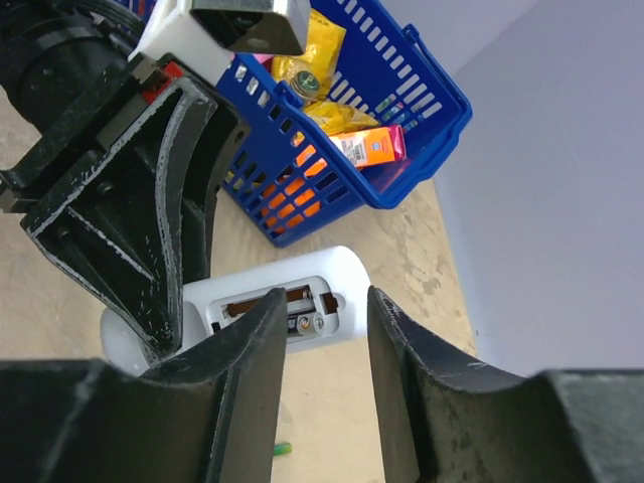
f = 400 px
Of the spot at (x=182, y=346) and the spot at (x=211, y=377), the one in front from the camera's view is the spot at (x=211, y=377).
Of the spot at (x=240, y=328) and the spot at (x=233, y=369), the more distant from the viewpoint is the spot at (x=240, y=328).
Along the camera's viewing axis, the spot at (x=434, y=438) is 6 centimeters out.
